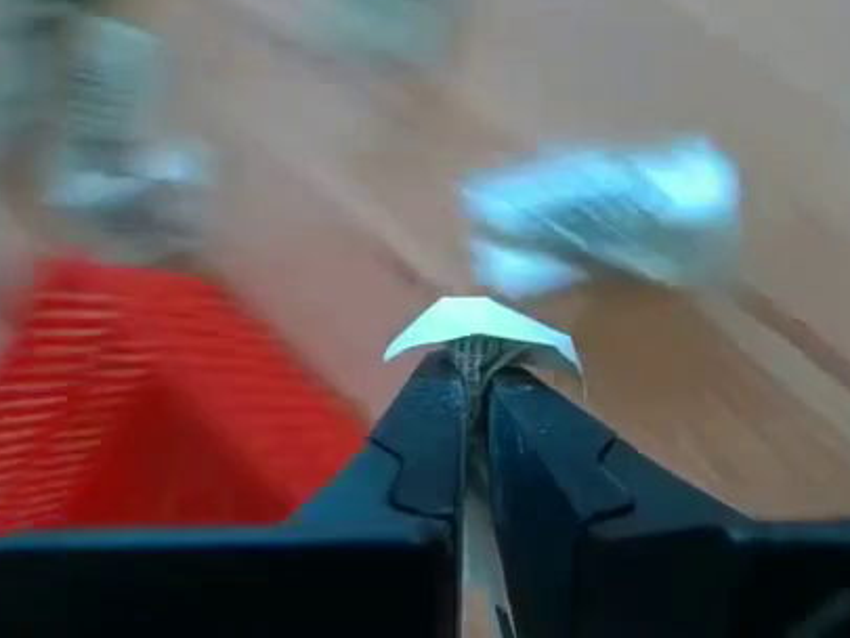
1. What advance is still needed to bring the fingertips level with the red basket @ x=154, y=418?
Around 0.098m.
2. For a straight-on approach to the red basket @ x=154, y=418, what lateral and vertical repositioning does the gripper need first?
Left 0.097m, down 0.072m.
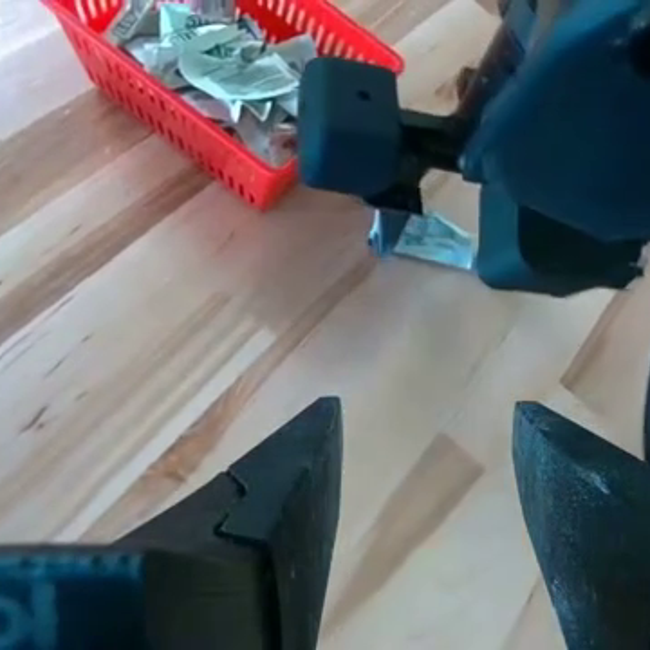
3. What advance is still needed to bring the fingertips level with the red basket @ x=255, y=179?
Around 0.201m.
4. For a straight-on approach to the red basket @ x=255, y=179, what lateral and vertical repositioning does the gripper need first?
Left 0.074m, up 0.027m.
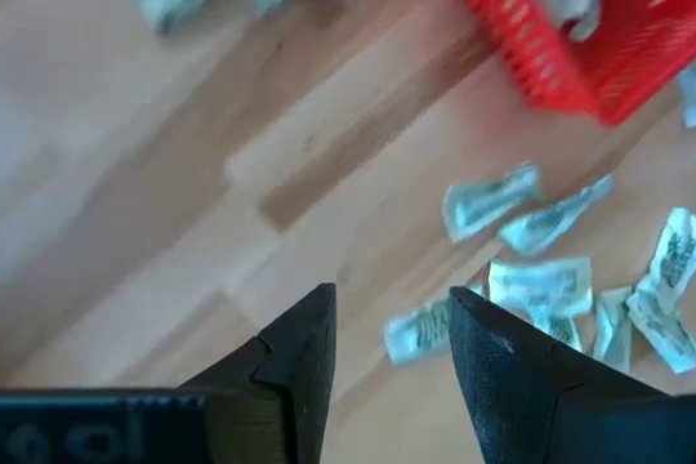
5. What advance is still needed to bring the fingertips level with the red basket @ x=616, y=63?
Around 0.137m.
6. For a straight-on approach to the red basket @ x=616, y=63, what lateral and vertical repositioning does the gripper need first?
Right 0.123m, up 0.066m.
